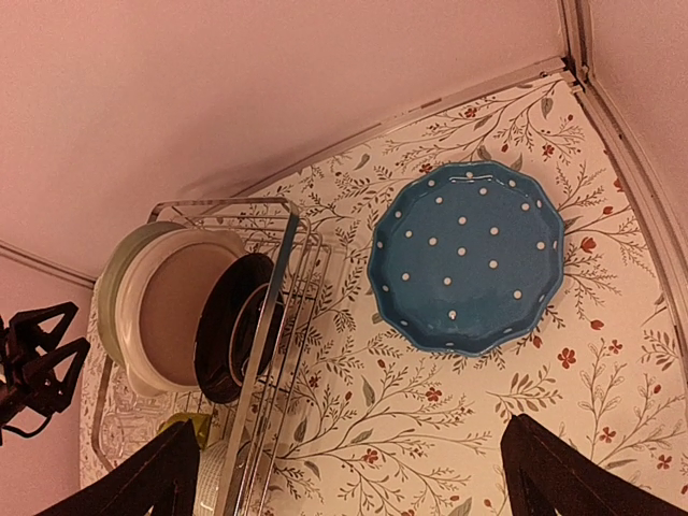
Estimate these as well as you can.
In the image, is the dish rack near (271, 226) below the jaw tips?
no
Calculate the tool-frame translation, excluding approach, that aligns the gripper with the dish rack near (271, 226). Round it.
11 centimetres to the left and 9 centimetres down
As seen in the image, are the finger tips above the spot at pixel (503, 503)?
yes
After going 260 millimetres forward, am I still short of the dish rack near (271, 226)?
yes
